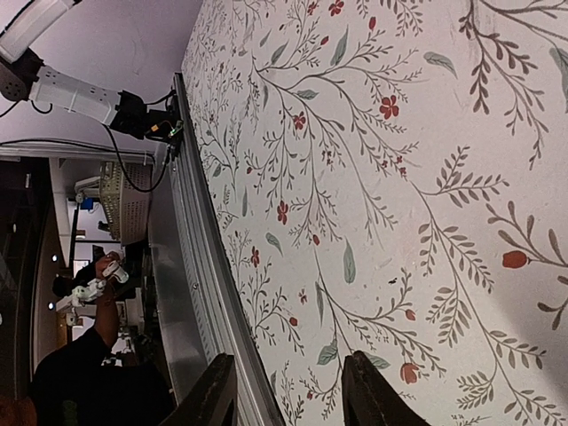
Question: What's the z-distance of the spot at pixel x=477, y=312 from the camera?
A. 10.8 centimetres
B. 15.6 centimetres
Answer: A. 10.8 centimetres

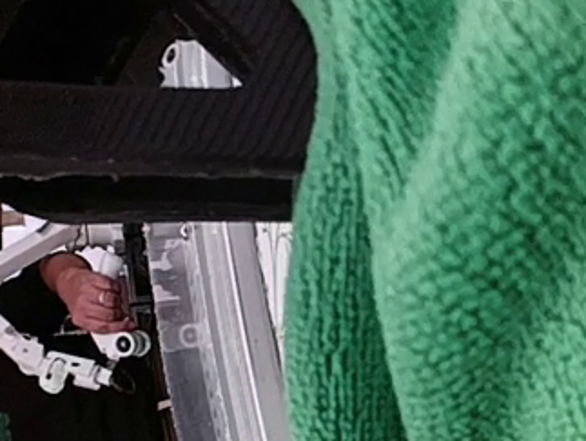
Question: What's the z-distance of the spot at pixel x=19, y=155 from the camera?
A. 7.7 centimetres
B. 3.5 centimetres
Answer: A. 7.7 centimetres

